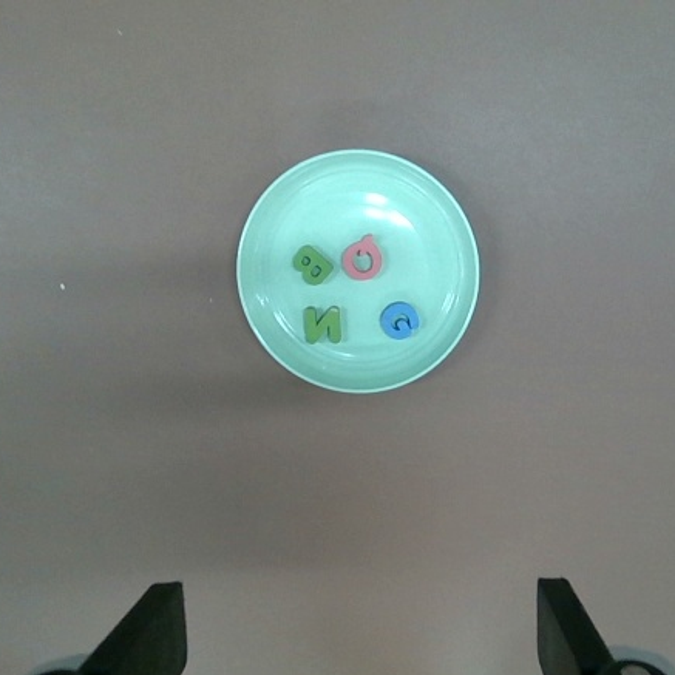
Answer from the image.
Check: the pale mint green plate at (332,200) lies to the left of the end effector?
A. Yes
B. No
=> A. Yes
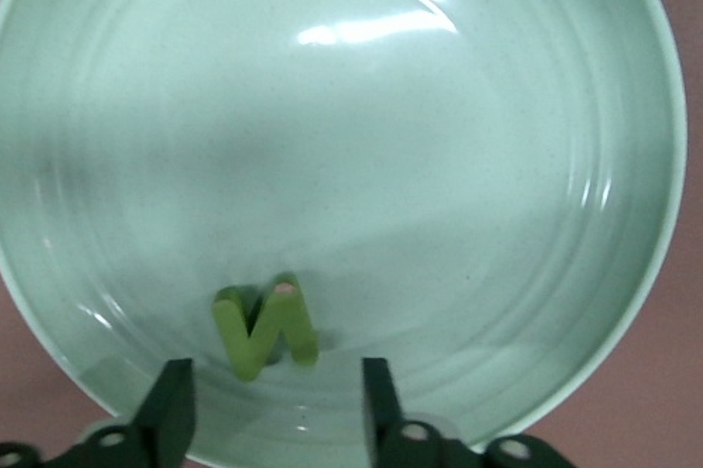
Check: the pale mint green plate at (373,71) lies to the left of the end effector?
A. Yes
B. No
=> B. No
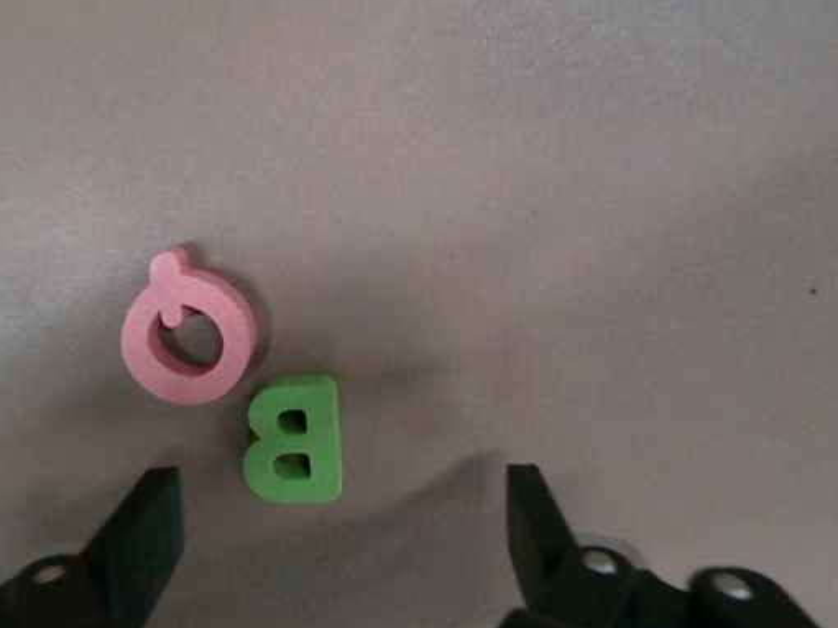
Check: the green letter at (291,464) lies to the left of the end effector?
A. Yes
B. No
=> A. Yes
